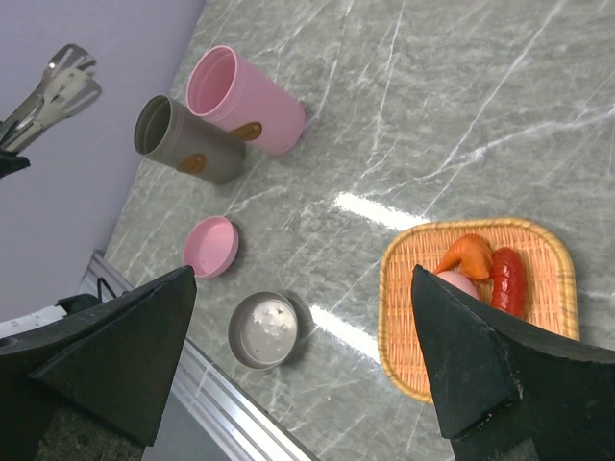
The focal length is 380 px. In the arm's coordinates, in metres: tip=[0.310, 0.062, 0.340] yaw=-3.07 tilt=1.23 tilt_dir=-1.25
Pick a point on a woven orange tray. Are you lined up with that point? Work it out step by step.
Woven orange tray: at (424, 244)
Spot straight below the gripper: (482, 313)
Error right in the image ≈ -0.053 m
Error up in the image ≈ 0.081 m
Image right, in the arm's axes = (cos(yaw), sin(yaw)) = (cos(-3.07), sin(-3.07)) = (-0.997, -0.072)
Image up, in the arm's axes = (-sin(yaw), cos(yaw)) = (0.072, -0.997)
Move = error right × image right + error up × image up = -0.053 × (-0.997, -0.072) + 0.081 × (0.072, -0.997) = (0.059, -0.077) m
Target = tip + move = (0.310, 0.062) + (0.059, -0.077) = (0.369, -0.015) m
Distance to move = √(0.059² + (-0.077)²) = 0.097 m
Lined up (within 0.02 m)? 0.097 ≥ 0.02, so no
